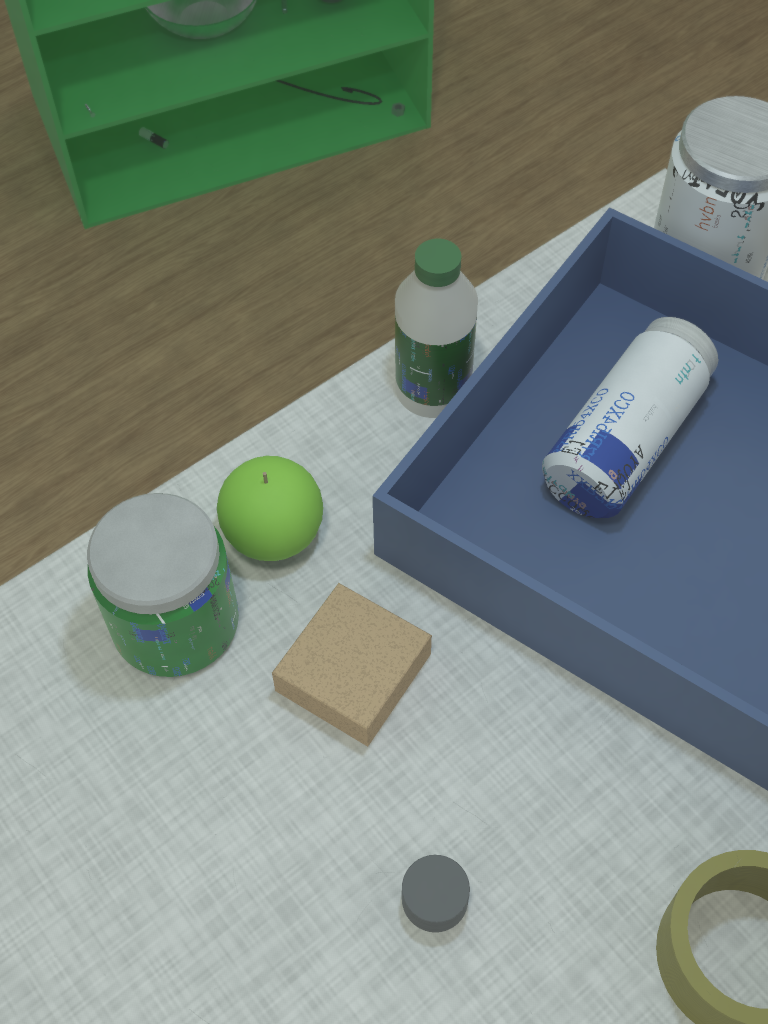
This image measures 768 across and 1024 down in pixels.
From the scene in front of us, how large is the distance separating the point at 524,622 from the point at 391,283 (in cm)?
116.6

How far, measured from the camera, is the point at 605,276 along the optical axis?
1.011 m

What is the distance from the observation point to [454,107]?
2123mm

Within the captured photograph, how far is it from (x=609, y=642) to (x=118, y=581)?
0.961 ft

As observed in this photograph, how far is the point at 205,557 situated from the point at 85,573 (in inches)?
5.76

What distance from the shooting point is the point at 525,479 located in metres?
0.927

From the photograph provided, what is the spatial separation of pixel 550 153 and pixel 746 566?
1.320 m

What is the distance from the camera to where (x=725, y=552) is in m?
0.895

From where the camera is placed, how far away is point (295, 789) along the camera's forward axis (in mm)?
815

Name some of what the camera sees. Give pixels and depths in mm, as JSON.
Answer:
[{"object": "bottle", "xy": [434, 329], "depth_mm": 875}, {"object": "cylinder", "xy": [435, 893], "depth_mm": 758}]

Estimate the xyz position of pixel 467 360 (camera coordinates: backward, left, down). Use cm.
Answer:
(-92.0, -5.8, -10.5)

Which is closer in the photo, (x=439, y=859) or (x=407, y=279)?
(x=439, y=859)

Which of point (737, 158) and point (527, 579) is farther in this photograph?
point (737, 158)

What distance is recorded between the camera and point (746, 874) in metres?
0.753

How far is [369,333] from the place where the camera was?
1.884 meters

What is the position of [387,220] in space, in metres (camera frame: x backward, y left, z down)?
(-1.997, -0.005, -0.439)

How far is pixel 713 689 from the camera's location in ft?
2.511

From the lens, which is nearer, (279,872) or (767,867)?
(767,867)
